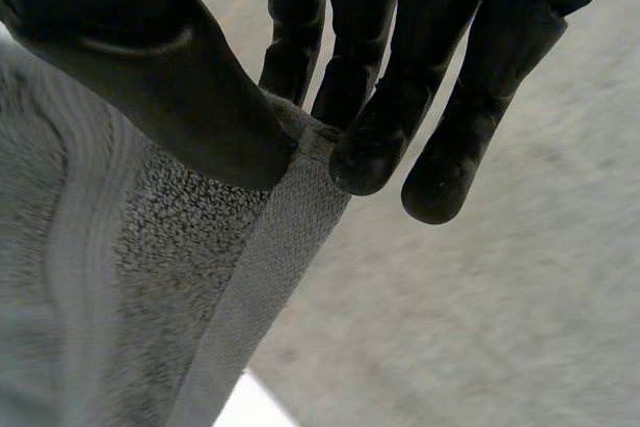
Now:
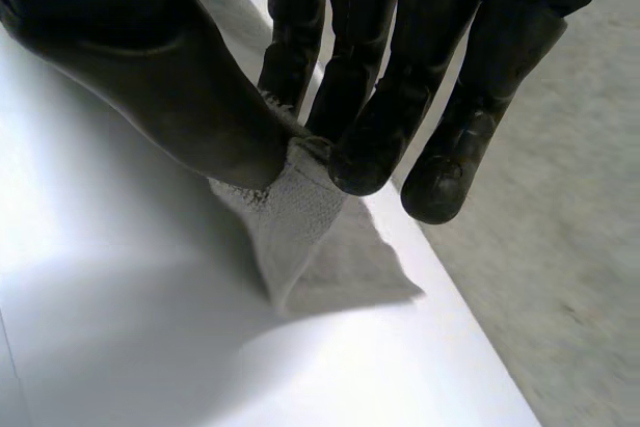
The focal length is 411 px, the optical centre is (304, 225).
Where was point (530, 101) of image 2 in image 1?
[322, 271]
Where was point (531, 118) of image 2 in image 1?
[326, 284]
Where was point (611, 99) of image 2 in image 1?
[373, 263]
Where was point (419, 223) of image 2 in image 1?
[265, 388]
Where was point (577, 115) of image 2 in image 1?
[355, 278]
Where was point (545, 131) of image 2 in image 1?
[338, 293]
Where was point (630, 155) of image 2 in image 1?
[396, 303]
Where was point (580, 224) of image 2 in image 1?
[382, 363]
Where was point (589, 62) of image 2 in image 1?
[352, 239]
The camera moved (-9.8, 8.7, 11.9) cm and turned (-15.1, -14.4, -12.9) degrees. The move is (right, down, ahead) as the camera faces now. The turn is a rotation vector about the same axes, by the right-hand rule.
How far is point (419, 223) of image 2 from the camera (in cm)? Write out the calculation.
Same point in image 1: (265, 388)
Lens distortion: small
Corrected for the turn = (265, 388) rotated by (15.1, 14.4, 12.9) degrees = (346, 272)
Shift in x = 346 - 419 = -73 px
Pixels from centre = 346 - 304 = 42 px
Depth = (focal length * move right - pixels from centre * move ahead) / shift = (411 * (-9.8) - 42 * 11.9) / (-73) = (-4027.8 - 499.8) / (-73) = -4527.6 / (-73) = 62.0 cm
